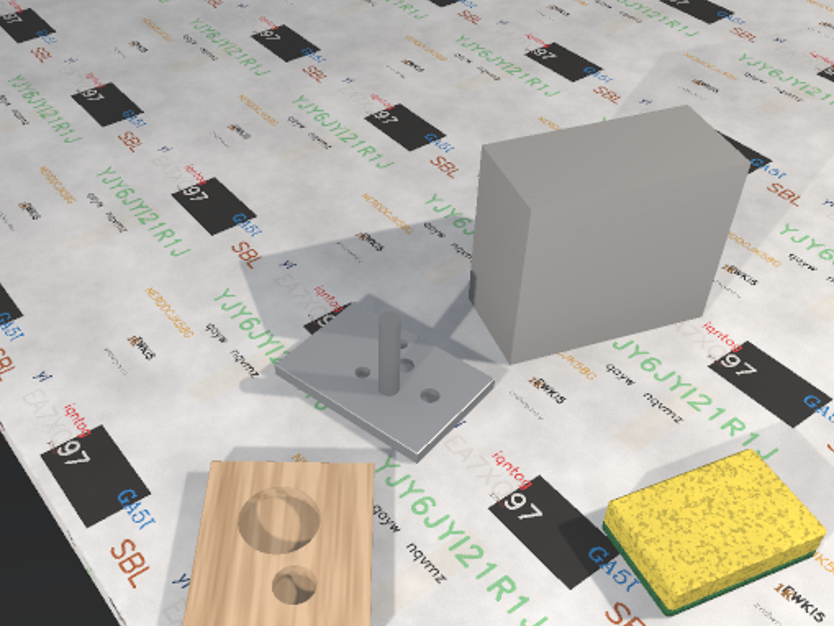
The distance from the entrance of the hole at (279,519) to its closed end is 0.9 cm.
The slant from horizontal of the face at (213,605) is 0°.
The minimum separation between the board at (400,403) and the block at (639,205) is 2.4 cm.
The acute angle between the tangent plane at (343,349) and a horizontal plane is 0°.
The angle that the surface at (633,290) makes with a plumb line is 0°.
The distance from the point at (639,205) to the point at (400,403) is 18.5 cm.
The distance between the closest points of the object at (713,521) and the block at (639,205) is 12.5 cm.
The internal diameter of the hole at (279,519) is 4.5 cm.
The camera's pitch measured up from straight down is 48°.
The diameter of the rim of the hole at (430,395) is 1.2 cm.
